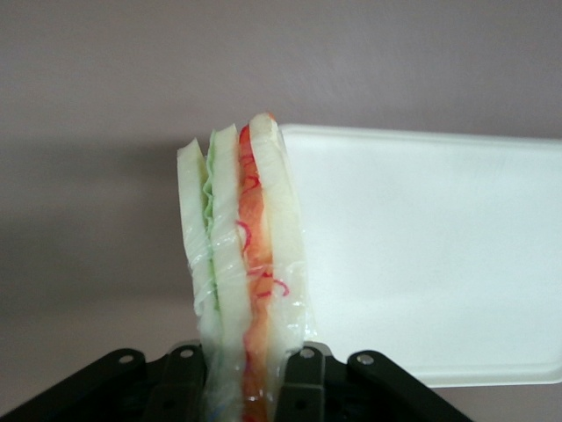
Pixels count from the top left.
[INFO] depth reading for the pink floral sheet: not in this picture
[INFO] sandwich in view: true
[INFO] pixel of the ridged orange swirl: no ridged orange swirl in view
[INFO] depth gap the spot at 130,307 vs the spot at 294,338: 207 mm
